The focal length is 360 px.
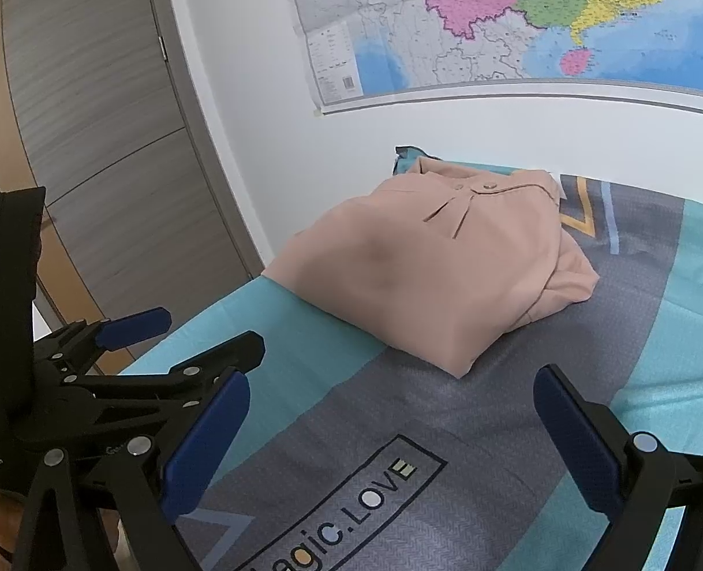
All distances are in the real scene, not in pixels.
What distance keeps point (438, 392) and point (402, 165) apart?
40.5 centimetres

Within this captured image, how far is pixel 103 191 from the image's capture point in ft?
3.303

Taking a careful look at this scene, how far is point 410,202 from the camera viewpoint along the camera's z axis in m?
0.408

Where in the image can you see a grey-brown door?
(94,129)

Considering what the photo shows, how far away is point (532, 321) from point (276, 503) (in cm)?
22.6

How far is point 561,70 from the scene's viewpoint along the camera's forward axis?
0.275 meters

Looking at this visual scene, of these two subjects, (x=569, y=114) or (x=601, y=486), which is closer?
(x=601, y=486)

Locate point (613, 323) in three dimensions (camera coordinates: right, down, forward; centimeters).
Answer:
(20.2, 3.2, 22.3)

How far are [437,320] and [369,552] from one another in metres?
0.166

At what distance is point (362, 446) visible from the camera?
8.62 inches

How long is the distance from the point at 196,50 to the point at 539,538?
4.782 feet

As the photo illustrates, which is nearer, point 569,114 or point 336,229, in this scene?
point 569,114

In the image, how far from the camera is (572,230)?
34.1cm

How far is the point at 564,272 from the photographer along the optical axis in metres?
0.249

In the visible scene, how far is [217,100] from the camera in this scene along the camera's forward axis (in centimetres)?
109.6

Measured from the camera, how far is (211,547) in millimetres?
176

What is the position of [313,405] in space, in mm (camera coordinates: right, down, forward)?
(-30, 91, 262)
